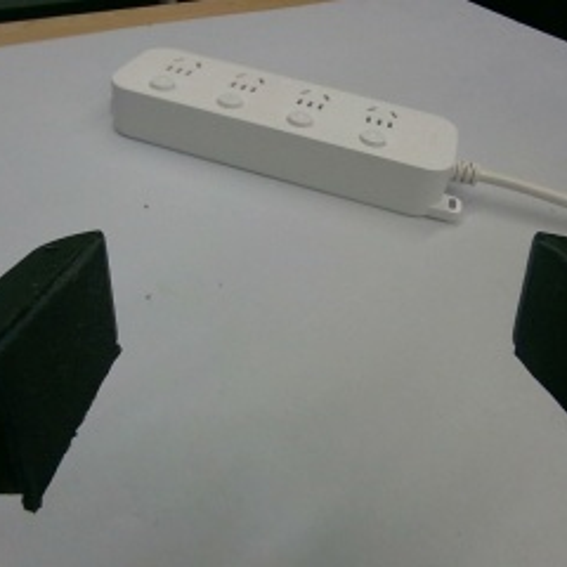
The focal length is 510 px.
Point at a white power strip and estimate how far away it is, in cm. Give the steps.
Pixel: (331, 140)
Endpoints: (115, 83), (453, 173)
Apparent span = sqrt((453 - 115)**2 + (173 - 83)**2) = 350 px
Physical span ~ 19.5 cm
Distance from the camera = focal length * physical span / apparent span = 510 * 19.5 / 350 = 28.4 cm
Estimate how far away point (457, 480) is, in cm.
17.5
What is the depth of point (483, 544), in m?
0.16
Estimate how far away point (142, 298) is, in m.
0.22
